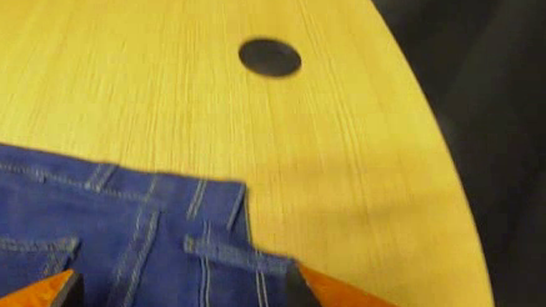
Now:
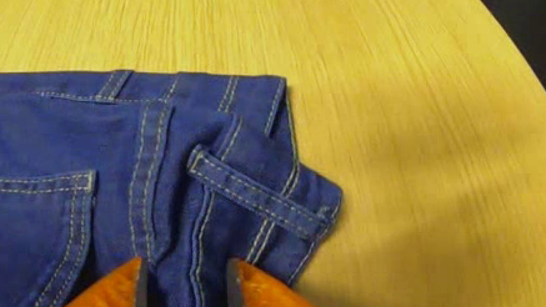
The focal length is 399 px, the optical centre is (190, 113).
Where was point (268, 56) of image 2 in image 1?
[232, 158]
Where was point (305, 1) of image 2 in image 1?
[274, 108]
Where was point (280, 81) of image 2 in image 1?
[241, 186]
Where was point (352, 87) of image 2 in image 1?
[298, 194]
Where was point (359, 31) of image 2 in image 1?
[314, 139]
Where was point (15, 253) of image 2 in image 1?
out of view
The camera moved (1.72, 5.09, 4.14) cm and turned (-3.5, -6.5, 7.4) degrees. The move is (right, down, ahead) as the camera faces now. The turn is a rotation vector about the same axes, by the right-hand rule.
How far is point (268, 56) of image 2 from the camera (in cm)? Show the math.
Match in image 1: (232, 158)
Lens distortion: too large to triangulate
Depth by eye ≈ 23.0 cm
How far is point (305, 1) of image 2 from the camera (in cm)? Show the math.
Match in image 1: (274, 108)
Lens distortion: too large to triangulate
Depth by eye ≈ 26.0 cm
